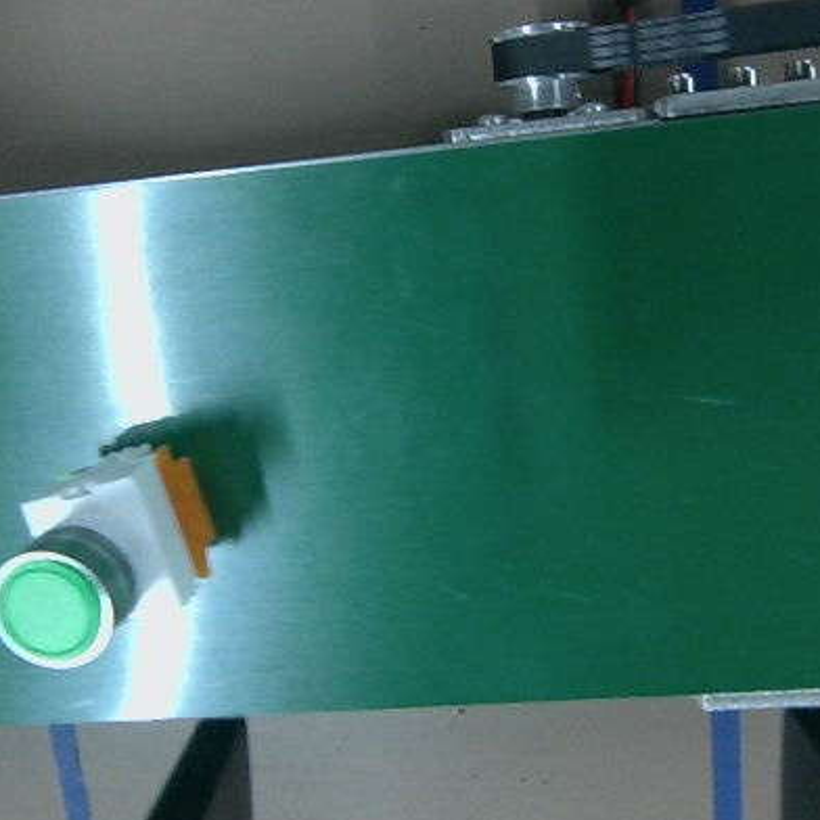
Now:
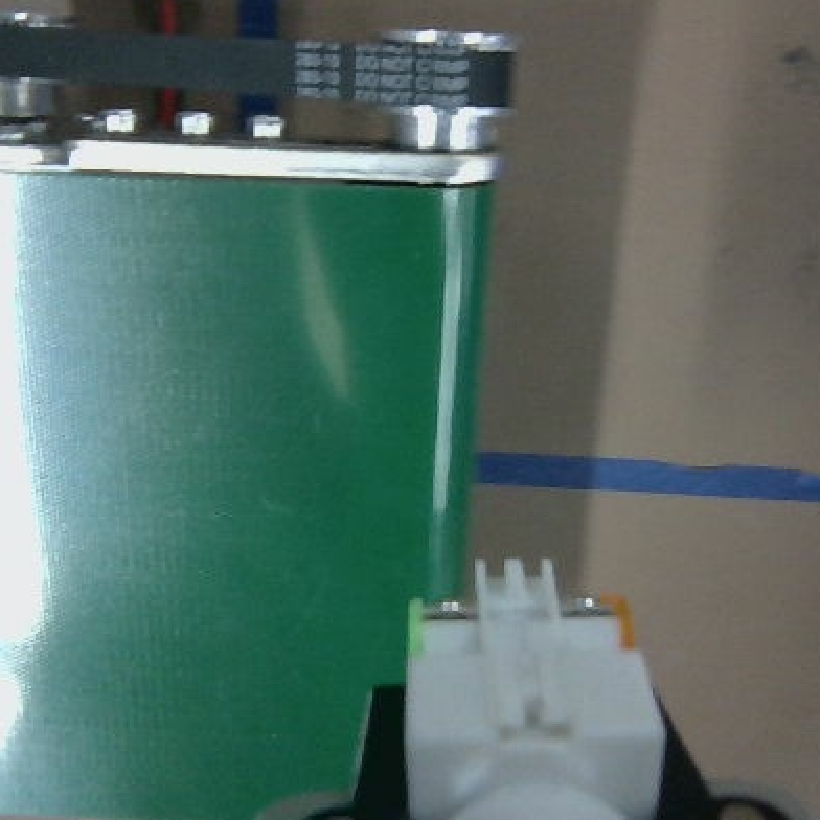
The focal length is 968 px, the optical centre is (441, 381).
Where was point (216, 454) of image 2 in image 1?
[780, 345]
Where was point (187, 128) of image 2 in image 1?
[740, 78]
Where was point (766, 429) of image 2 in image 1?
out of view
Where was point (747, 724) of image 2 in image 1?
out of view
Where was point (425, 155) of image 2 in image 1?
out of view
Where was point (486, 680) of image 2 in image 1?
out of view
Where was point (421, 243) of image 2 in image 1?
out of view
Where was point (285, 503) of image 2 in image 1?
out of view
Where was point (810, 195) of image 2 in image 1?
out of view
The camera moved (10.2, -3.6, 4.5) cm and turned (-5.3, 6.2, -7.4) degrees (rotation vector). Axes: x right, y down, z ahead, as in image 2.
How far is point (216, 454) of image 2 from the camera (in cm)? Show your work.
Same point in image 1: (780, 345)
Lens distortion: small
Without the rotation = (780, 345) rotated by (5.3, -6.2, 7.4) degrees = (675, 294)
Parallax in x = 675 − 216 = 459 px
Pixels from centre = 675 − 441 = 234 px
Depth = (focal length × move right − pixels from centre × move ahead) / parallax = (968 × 10.2 − 234 × 4.5) / 459 = (9873.6 − 1053) / 459 = 8820.6 / 459 = 19.2 cm
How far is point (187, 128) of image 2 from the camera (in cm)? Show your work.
Same point in image 1: (740, 78)
Lens distortion: small
Without the rotation = (740, 78) rotated by (5.3, -6.2, 7.4) degrees = (678, 22)
Parallax in x = 678 − 187 = 491 px
Pixels from centre = 678 − 441 = 237 px
Depth = (focal length × move right − pixels from centre × move ahead) / parallax = (968 × 10.2 − 237 × 4.5) / 491 = (9873.6 − 1066.5) / 491 = 8807.1 / 491 = 17.9 cm
